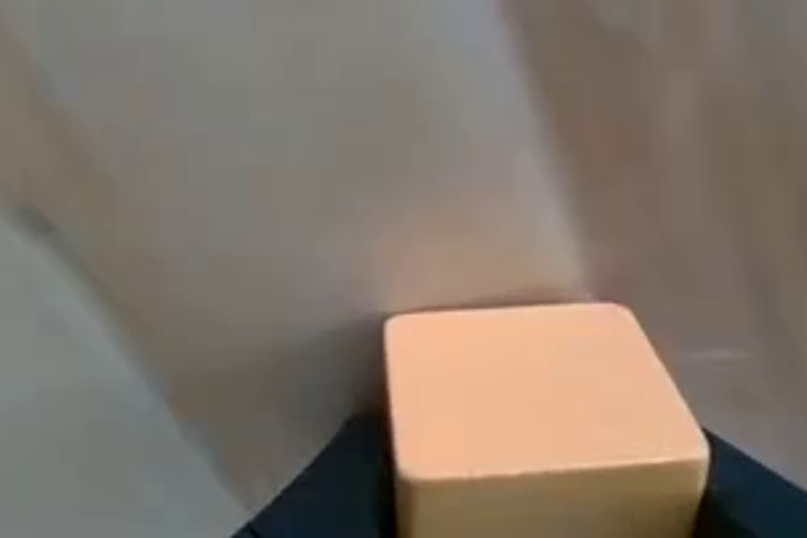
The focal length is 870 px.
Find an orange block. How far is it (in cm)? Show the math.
Pixel: (547, 440)
Endpoints: (397, 503), (703, 483)
Size in pixels = sqrt((703 - 397)**2 + (503 - 483)**2) = 307 px
True size ~ 2.9 cm
Distance = focal length * true size / size in pixels = 870 * 2.9 / 307 = 8.2 cm
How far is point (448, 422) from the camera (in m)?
0.085
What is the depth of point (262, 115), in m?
0.088
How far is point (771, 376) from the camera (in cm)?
12.1
